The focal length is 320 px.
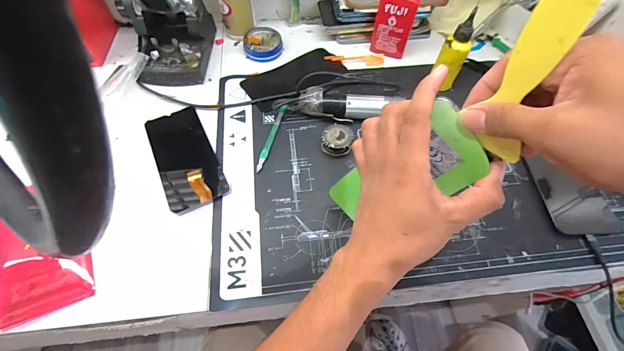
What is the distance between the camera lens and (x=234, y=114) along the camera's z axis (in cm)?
44.8

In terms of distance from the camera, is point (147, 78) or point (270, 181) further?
point (147, 78)

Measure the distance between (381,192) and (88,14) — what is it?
1.680 ft

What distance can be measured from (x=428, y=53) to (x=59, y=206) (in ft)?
1.816

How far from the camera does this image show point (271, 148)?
1.371 feet

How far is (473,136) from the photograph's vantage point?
0.805 ft

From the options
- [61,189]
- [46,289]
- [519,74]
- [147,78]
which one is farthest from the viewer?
[147,78]

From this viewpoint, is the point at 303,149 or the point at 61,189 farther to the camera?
the point at 303,149

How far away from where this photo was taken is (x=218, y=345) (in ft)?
1.769

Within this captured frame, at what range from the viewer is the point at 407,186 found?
242mm

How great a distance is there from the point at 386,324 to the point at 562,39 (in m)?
1.005

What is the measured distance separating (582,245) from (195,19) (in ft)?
1.880

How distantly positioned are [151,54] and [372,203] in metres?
0.419

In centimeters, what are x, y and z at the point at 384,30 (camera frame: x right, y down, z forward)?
(11.1, -22.2, 48.4)

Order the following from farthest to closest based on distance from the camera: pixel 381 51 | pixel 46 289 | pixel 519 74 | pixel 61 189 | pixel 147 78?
pixel 381 51 → pixel 147 78 → pixel 46 289 → pixel 519 74 → pixel 61 189

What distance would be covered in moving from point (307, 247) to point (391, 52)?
348mm

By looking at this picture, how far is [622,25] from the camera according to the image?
449mm

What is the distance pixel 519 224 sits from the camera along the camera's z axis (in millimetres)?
372

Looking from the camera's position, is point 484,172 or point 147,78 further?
point 147,78

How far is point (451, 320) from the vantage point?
1016 millimetres

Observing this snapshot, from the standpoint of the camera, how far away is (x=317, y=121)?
0.445 metres

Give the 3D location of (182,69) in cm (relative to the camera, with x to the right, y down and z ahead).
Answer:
(-19.0, -15.5, 46.2)

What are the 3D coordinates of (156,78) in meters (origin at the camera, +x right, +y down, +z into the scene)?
(-0.229, -0.143, 0.463)
